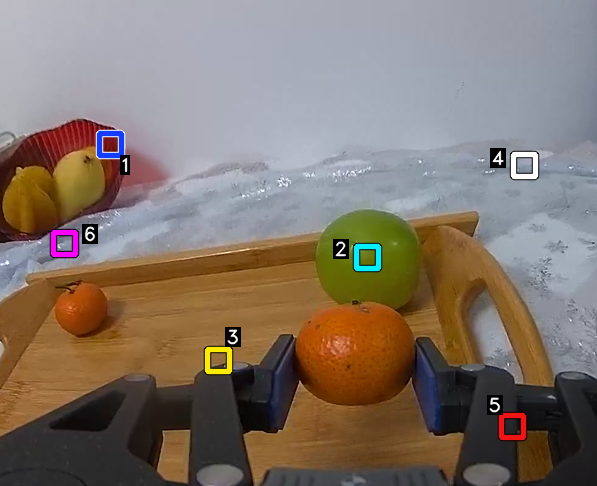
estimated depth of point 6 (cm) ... 46
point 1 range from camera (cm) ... 60
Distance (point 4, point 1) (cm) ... 53
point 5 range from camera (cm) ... 7
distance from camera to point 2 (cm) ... 24
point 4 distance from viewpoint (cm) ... 44
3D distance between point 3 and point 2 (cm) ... 10
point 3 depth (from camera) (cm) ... 26
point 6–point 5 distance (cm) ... 49
